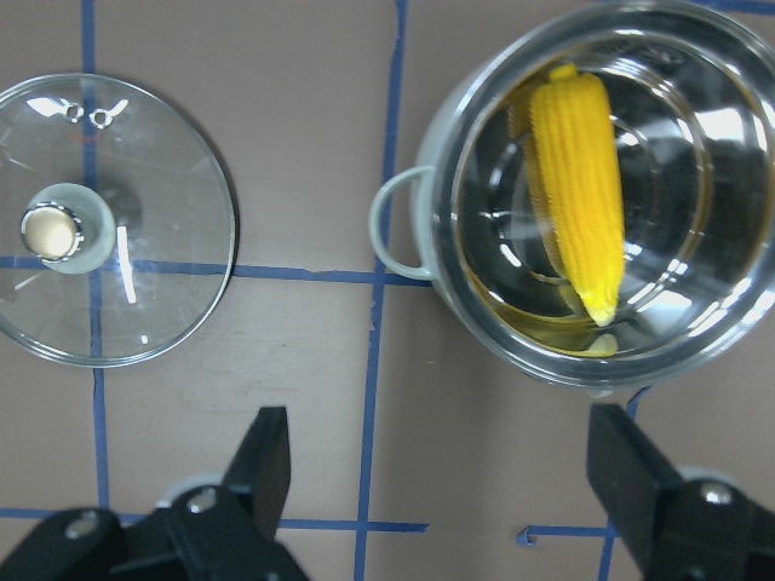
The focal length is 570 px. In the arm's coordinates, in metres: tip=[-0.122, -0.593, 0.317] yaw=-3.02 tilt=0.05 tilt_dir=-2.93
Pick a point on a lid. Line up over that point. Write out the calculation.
Lid: pixel (151, 285)
Spot straight below the gripper: (399, 257)
Gap right in the picture ~ -0.208 m
Gap up in the picture ~ -0.019 m
Picture right, in the arm's axes = (cos(yaw), sin(yaw)) = (cos(-3.02), sin(-3.02)) = (-0.993, -0.121)
Picture up, in the arm's axes = (-sin(yaw), cos(yaw)) = (0.121, -0.993)
Move = gap right * picture right + gap up * picture up = -0.208 * (-0.993, -0.121) + (-0.019) * (0.121, -0.993) = (0.204, 0.044) m
Goal = tip + move = (-0.122, -0.593) + (0.204, 0.044) = (0.082, -0.549) m
Length of the move = sqrt(0.204**2 + 0.044**2) = 0.209 m
Lined up before moving (within 0.02 m)? 0.209 >= 0.02, so no
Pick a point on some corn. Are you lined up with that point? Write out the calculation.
Corn: pixel (580, 206)
Spot straight below the gripper: (399, 257)
Gap right in the picture ~ 0.118 m
Gap up in the picture ~ 0.046 m
Picture right, in the arm's axes = (cos(yaw), sin(yaw)) = (cos(-3.02), sin(-3.02)) = (-0.993, -0.121)
Picture up, in the arm's axes = (-sin(yaw), cos(yaw)) = (0.121, -0.993)
Move = gap right * picture right + gap up * picture up = 0.118 * (-0.993, -0.121) + 0.046 * (0.121, -0.993) = (-0.112, -0.060) m
Goal = tip + move = (-0.122, -0.593) + (-0.112, -0.060) = (-0.234, -0.653) m
Length of the move = sqrt((-0.112)**2 + (-0.060)**2) = 0.127 m
Lined up (within 0.02 m)? 0.127 >= 0.02, so no
